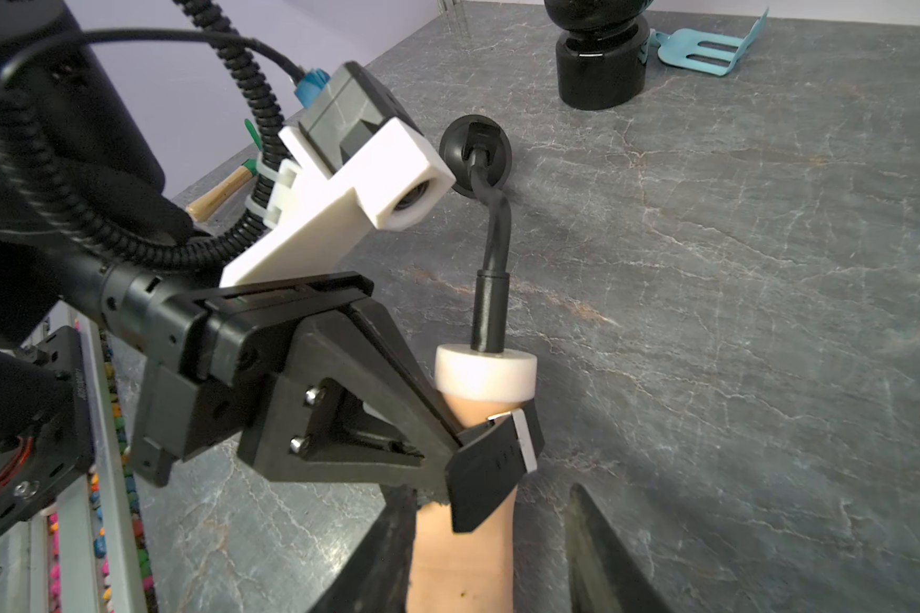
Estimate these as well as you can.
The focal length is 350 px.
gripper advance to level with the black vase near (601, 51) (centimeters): 34
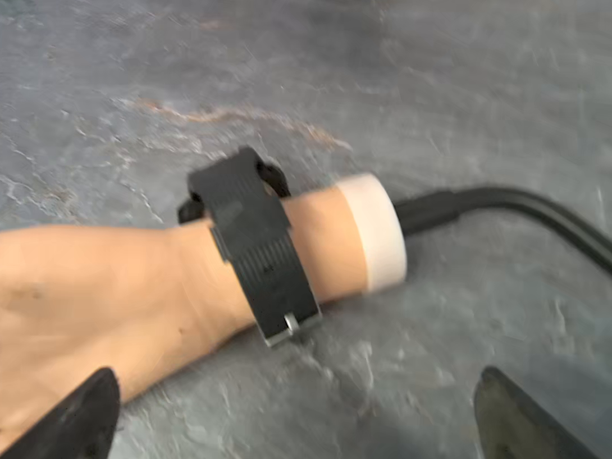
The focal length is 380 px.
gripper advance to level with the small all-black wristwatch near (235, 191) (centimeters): 6
